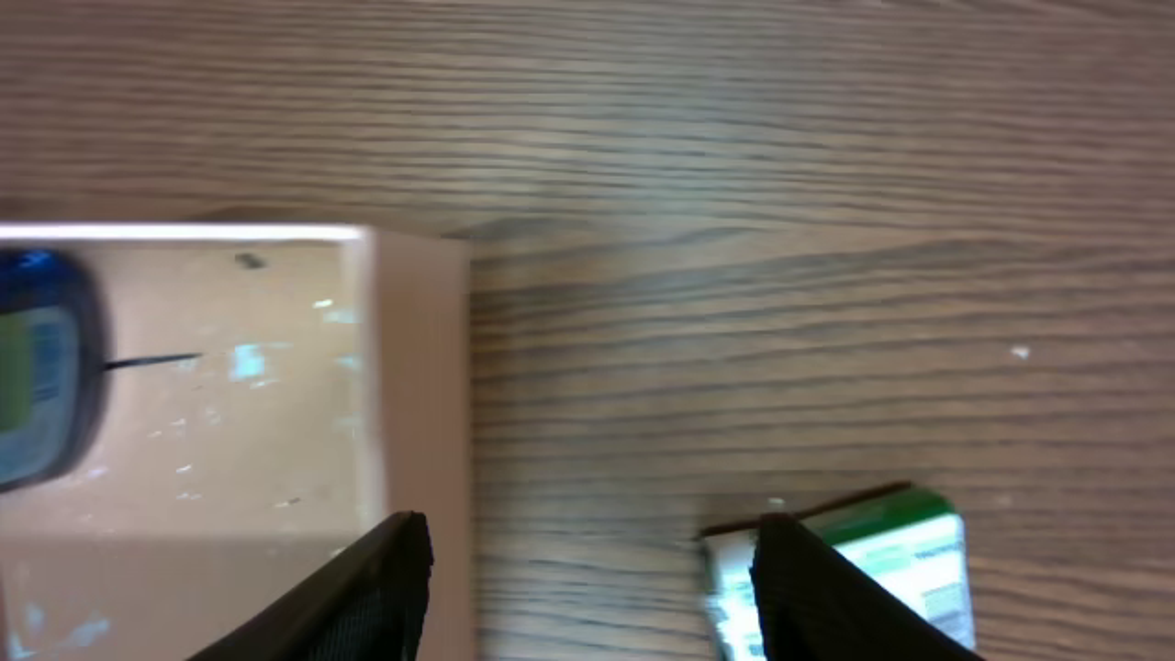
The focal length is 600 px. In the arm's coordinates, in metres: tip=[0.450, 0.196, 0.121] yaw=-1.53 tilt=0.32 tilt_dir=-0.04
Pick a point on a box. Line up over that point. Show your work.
Box: pixel (287, 437)
Where the gripper would land: (574, 383)
Offset right in the image ≈ -0.110 m
Offset up in the image ≈ -0.024 m
Image right, in the arm's axes = (cos(yaw), sin(yaw)) = (cos(-1.53), sin(-1.53)) = (0.041, -0.999)
Image up, in the arm's axes = (-sin(yaw), cos(yaw)) = (0.999, 0.041)
Move = offset right · image right + offset up · image up = -0.110 · (0.041, -0.999) + (-0.024) · (0.999, 0.041) = (-0.028, 0.109) m
New position = tip + move = (0.450, 0.196) + (-0.028, 0.109) = (0.422, 0.305) m
Distance to move = √((-0.028)² + 0.109²) = 0.113 m
Lined up to begin with (within 0.02 m)? 0.113 ≥ 0.02, so no
